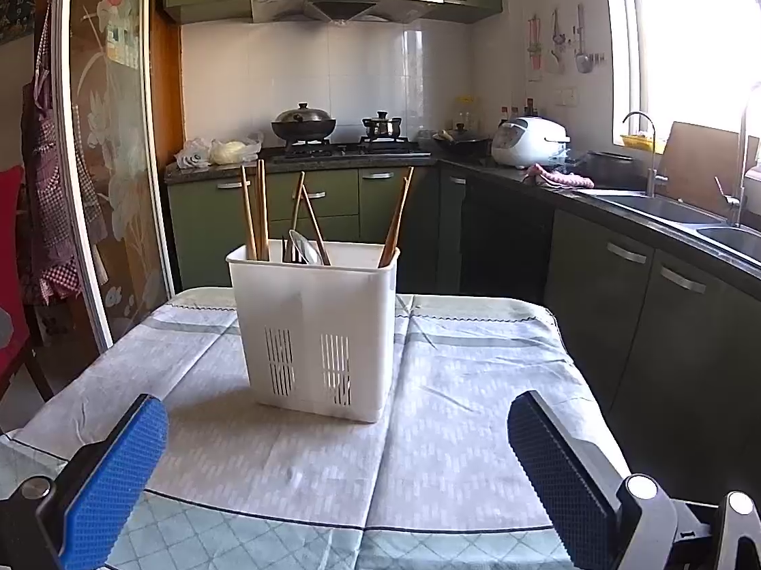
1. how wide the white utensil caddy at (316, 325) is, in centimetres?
13.9 cm
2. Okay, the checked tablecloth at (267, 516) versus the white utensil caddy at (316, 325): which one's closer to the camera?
the checked tablecloth
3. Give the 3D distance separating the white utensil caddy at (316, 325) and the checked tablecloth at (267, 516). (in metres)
0.161 m
